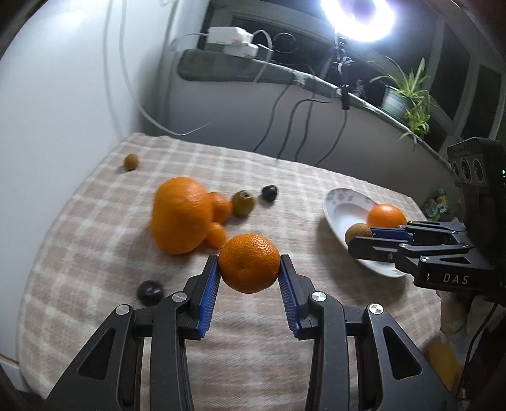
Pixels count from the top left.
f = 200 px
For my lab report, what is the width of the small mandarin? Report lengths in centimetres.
3.5

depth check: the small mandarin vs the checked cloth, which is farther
checked cloth

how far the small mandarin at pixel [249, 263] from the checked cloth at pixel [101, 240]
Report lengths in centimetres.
17.1

